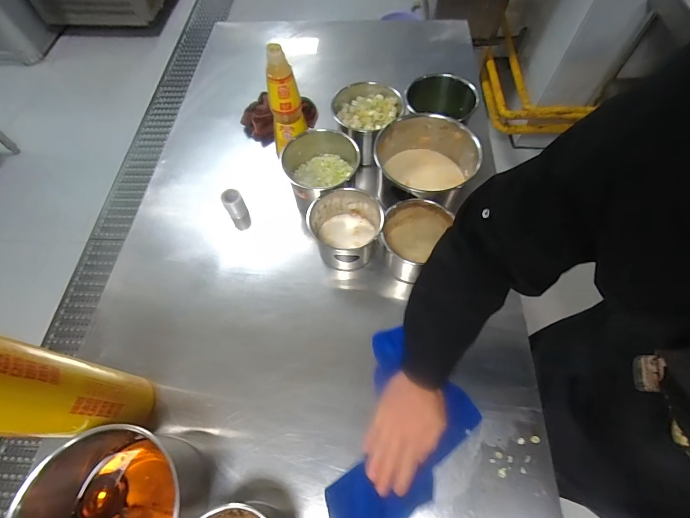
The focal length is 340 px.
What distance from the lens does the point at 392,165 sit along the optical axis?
742 millimetres

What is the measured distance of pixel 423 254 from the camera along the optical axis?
2.133ft

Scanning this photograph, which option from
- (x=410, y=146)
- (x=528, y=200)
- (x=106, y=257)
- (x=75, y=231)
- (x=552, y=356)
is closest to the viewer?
(x=528, y=200)

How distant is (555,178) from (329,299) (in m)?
0.414

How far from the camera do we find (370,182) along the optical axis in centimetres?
78.7

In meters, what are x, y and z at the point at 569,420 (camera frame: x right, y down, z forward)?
(0.381, 0.273, 0.584)

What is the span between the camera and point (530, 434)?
53.1cm

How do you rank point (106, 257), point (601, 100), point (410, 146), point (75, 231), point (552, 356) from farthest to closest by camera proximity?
point (75, 231)
point (106, 257)
point (601, 100)
point (410, 146)
point (552, 356)

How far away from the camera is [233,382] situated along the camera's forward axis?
58.5cm

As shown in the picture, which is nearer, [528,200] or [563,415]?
[528,200]

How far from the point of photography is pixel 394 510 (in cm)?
49.6

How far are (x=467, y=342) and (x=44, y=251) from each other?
2.487m

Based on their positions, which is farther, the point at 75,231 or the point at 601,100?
the point at 75,231

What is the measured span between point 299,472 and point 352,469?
8.0 centimetres

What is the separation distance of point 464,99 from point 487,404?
26.79 inches

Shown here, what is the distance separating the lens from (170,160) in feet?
2.714

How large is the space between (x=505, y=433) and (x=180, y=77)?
267.0 cm

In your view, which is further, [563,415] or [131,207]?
[131,207]

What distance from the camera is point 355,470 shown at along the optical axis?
0.518 meters

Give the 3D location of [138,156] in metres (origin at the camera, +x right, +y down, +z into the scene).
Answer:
(-1.149, -0.570, 1.917)

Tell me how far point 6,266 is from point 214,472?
2.156 meters

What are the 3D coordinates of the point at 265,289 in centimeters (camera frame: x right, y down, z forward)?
(-15.0, 5.8, 65.4)

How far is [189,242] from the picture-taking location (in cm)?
71.5
